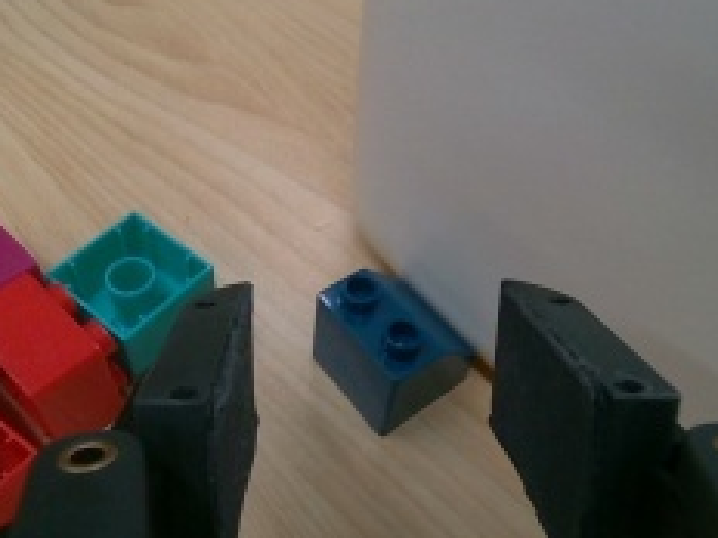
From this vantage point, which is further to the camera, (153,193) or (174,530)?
(153,193)

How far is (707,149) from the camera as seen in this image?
0.317 ft

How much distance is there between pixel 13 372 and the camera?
5.63 inches

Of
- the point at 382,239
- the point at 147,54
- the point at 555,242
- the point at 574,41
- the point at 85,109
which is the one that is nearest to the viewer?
the point at 574,41

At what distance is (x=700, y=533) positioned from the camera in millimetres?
63

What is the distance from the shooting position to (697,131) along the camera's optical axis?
0.303 feet

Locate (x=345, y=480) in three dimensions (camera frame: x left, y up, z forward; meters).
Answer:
(0.004, -0.053, 0.168)

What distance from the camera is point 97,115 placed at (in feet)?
0.806

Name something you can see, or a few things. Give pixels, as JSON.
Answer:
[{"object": "smooth white bin", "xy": [716, 149]}]

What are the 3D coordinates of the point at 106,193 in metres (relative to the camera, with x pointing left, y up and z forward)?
(0.085, 0.025, 0.222)

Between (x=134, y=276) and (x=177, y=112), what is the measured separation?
3.70 inches

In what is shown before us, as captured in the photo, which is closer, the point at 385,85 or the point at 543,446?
the point at 543,446

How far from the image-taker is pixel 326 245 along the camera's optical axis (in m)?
0.217

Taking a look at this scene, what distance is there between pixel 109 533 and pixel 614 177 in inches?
3.20

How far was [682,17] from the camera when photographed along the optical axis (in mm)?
81

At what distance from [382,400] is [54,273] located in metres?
0.090

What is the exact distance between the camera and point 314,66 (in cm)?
27.8

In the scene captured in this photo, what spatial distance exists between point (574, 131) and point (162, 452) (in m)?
0.074
